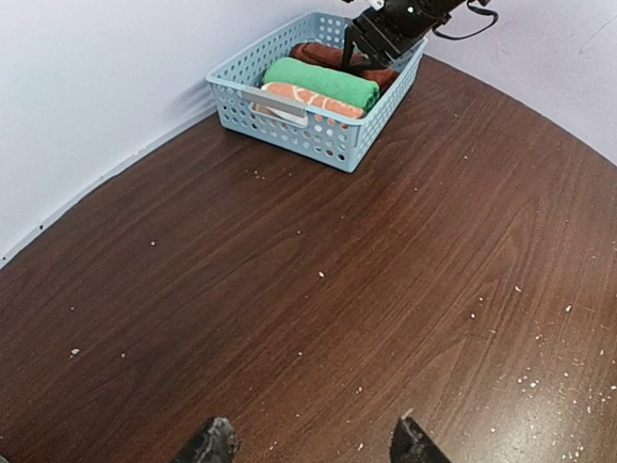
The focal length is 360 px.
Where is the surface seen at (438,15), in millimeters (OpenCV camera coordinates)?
(135, -227, 314)

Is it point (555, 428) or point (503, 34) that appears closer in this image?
point (555, 428)

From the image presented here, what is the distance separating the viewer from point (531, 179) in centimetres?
42.5

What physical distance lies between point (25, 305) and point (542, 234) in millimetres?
602

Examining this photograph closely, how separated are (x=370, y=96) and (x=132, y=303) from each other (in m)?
0.342

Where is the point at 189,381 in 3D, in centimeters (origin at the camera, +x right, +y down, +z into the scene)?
(-10.0, 12.4, 27.1)

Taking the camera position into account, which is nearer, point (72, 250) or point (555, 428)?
point (555, 428)

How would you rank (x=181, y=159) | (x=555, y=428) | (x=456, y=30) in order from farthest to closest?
(x=456, y=30), (x=181, y=159), (x=555, y=428)

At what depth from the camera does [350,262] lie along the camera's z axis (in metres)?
0.343

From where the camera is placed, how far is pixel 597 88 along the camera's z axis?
0.452m

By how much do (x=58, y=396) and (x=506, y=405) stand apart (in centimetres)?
40.7

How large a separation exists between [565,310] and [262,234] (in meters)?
0.335

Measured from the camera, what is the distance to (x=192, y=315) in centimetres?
30.7

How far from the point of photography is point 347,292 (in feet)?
1.063

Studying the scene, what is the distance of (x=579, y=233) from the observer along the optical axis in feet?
1.224

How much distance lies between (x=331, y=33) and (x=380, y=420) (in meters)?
0.579

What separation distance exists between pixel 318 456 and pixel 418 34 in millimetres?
425

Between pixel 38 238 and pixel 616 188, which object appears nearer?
pixel 38 238

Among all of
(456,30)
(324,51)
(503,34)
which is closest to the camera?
(324,51)

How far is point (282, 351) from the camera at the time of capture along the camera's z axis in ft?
0.951

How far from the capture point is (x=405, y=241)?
1.179 feet

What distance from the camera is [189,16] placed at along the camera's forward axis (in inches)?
15.70

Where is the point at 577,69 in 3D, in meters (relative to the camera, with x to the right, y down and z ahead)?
(0.467, -0.289, 0.465)
